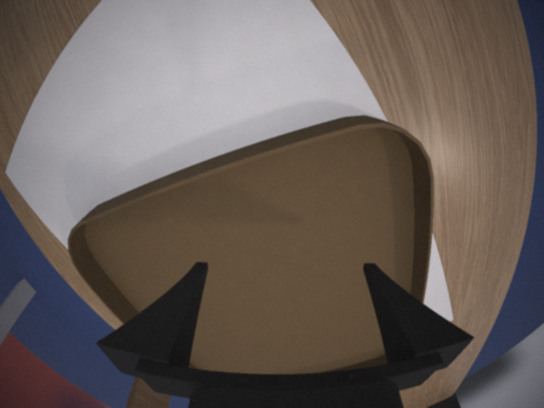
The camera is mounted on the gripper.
How big a vertical shift, in the gripper's frame, aims the gripper at the spot at pixel column 317, row 93 in inches? Roughly is fine. Format: JSON Use signs: + is down.
=> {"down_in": -3}
How big a vertical shift, in the gripper's frame, aims the gripper at the spot at pixel column 87, row 289 in inches? Roughly is fine. Format: JSON Positive means down.
=> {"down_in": 3}
Relative to my gripper, is the spot at pixel column 317, row 93 on the left or the right? Format: JSON
=> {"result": "right"}
Say whether the arm needs to shift left or right to align with the spot at pixel column 138, row 228. Format: JSON
=> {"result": "left"}
